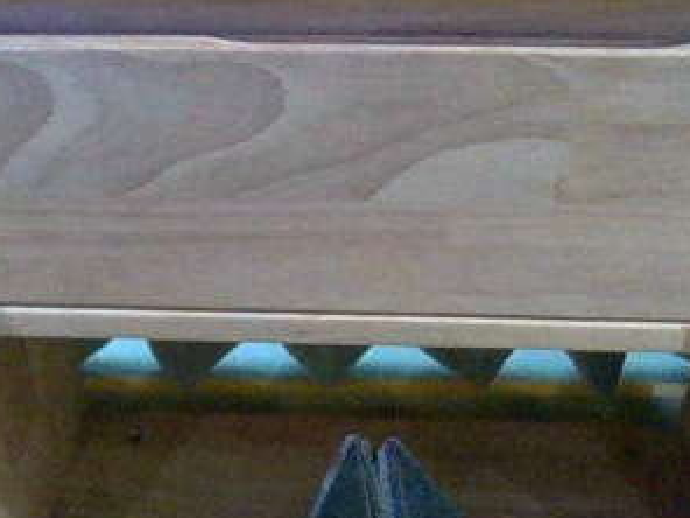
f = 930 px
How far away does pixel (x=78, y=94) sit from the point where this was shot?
~14.8 in.

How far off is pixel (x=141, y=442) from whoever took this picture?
~34.1 in.

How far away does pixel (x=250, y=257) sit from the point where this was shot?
~16.7 in.

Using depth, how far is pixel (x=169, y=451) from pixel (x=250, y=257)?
~19.0 in.

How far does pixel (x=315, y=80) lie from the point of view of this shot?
~14.6 in.

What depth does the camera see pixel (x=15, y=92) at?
~14.8 in.

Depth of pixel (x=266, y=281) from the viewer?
~17.0 in.

